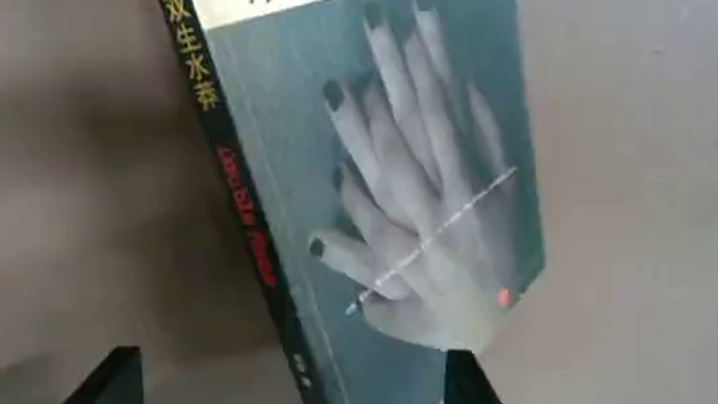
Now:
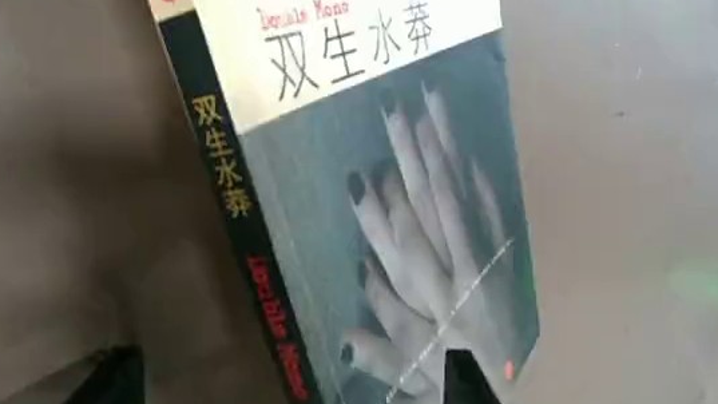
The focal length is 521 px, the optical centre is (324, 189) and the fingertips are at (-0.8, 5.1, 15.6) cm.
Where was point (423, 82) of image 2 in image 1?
out of view
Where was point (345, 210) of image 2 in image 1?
[321, 116]
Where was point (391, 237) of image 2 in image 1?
[371, 148]
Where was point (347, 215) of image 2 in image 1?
[322, 121]
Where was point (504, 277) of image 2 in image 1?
[504, 205]
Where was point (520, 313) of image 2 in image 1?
[521, 241]
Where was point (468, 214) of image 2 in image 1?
[463, 137]
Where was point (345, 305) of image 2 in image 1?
[317, 204]
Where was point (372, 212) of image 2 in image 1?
[351, 121]
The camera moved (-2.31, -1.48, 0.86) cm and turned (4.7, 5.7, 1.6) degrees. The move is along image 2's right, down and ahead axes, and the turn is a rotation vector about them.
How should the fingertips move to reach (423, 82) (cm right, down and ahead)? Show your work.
In image 1: out of view, so can't triangulate
Depth ≈ 18.2 cm
Right of the camera = (x - centre x) · depth / focal length = (423 - 324) · 18.2 / 521 = 3.5 cm
Down from the camera = (y - centre y) · depth / focal length = (82 - 189) · 18.2 / 521 = -3.7 cm
Offset = (right, down, depth) - fingertips = (3.5, -3.7, 18.2) - (-0.8, 5.1, 15.6) = (4.3, -8.8, 2.6) cm
If I closed now, would that point be between the fingertips? no
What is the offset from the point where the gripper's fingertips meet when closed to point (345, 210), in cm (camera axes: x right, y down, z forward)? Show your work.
In image 1: (321, 116)
Lens distortion: small
With the camera's turn undone = (321, 116) rotated by (-4.7, -5.7, -1.6) degrees = (268, 160)
Shift in x = 268 - 345 = -77 px
Pixels from centre = 268 - 324 = -56 px
Depth = (focal length · move right - pixels from centre · move ahead) / shift = (521 · (-2.31) - (-56) · 0.86) / (-77) = (-1203.51 - (-48.16)) / (-77) = -1155.35 / (-77) = 15.0 cm
Right of the camera = (x - centre x) · depth / focal length = (345 - 324) · 15.0 / 521 = 0.6 cm
Down from the camera = (y - centre y) · depth / focal length = (210 - 189) · 15.0 / 521 = 0.6 cm
Offset = (right, down, depth) - fingertips = (0.6, 0.6, 15.0) - (-0.8, 5.1, 15.6) = (1.4, -4.5, -0.6) cm
If I closed now, would that point be between the fingertips? no
